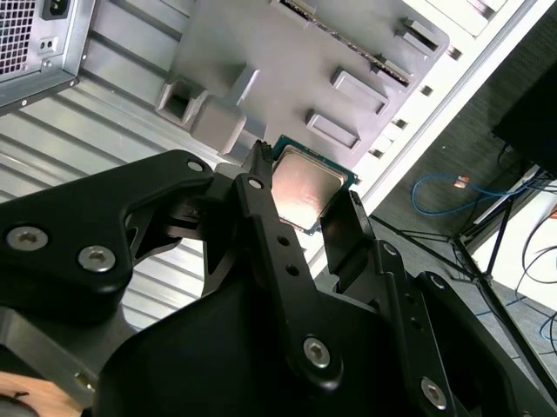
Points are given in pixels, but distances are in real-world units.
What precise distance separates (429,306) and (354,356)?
0.046 m

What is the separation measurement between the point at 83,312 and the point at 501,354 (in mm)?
104

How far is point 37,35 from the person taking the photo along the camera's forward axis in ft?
0.915

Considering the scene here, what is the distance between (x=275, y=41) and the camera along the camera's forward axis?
320 mm

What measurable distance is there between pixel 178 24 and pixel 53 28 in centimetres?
10.6

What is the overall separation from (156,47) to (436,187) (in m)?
1.272

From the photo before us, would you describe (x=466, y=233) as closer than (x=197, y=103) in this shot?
No

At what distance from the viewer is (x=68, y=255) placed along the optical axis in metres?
0.064

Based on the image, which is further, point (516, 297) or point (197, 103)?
point (516, 297)

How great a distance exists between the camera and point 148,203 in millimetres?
87

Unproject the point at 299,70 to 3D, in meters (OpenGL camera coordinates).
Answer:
(0.022, 0.130, -0.332)

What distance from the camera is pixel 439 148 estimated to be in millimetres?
1268

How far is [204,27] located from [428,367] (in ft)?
1.081

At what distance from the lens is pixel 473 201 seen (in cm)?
138.5

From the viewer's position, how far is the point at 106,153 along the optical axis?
39.6 cm

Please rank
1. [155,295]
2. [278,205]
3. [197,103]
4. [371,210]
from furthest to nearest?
1. [155,295]
2. [371,210]
3. [197,103]
4. [278,205]

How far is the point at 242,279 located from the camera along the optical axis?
0.083m

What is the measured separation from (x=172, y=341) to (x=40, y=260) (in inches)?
1.09

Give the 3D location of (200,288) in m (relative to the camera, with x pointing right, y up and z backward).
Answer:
(-0.113, -0.122, -0.505)

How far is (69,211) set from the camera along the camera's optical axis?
72mm

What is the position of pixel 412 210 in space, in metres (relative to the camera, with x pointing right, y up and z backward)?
(0.557, -0.021, -1.423)

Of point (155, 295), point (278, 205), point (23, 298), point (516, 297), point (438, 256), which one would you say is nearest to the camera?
point (23, 298)

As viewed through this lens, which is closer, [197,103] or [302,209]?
[302,209]
